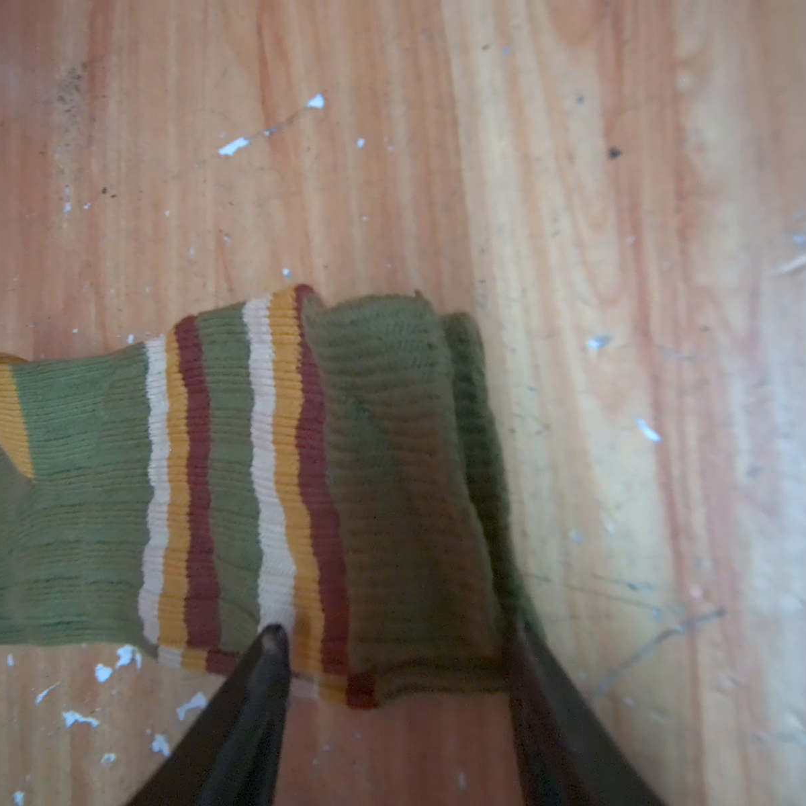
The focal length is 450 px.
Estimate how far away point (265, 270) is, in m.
0.14
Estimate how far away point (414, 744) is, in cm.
10.8
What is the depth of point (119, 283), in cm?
17.0
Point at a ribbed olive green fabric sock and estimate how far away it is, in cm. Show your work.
Location: (243, 474)
Edge pixels: (161, 659), (206, 313)
Span in the image = √((206 − 161)² + (659 − 313)²) = 349 px
Physical span ≈ 10.1 cm
Distance = focal length × physical span / span in the image = 450 × 10.1 / 349 = 13.0 cm
